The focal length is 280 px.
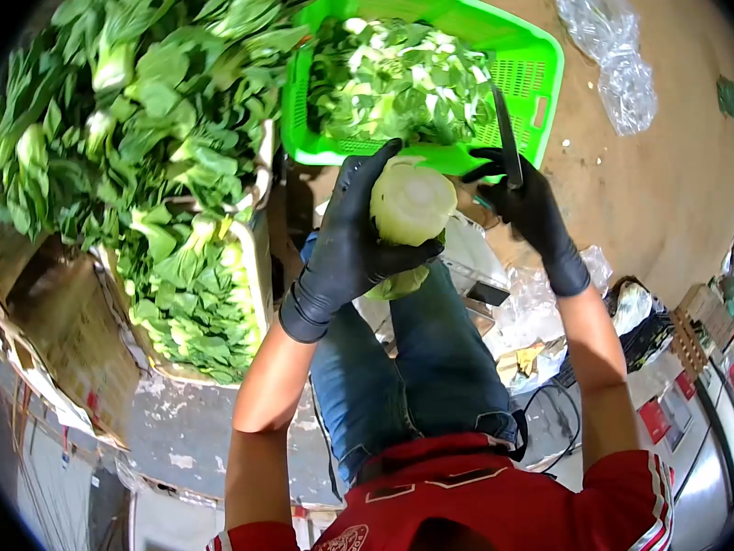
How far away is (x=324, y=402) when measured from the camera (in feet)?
1.650

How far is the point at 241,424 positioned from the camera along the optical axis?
10.46 inches

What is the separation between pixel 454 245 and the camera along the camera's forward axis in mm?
864

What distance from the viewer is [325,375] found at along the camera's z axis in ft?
1.710

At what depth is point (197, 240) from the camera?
46.7cm

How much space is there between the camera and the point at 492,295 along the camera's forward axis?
36.03 inches

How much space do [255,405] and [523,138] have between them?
0.932 meters

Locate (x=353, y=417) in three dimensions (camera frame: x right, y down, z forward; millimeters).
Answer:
(-25, 239, 432)

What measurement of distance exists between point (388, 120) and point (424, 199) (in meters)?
0.650

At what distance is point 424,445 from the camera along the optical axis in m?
0.333

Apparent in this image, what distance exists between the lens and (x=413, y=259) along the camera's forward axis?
0.204 m

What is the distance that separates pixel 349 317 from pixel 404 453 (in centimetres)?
36.7

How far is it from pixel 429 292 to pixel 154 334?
2.786ft

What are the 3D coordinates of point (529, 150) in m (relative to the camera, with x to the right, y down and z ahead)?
(0.455, -0.355, 0.643)

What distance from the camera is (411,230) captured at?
180 mm

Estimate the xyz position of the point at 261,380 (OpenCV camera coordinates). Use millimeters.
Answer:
(-109, 106, 260)
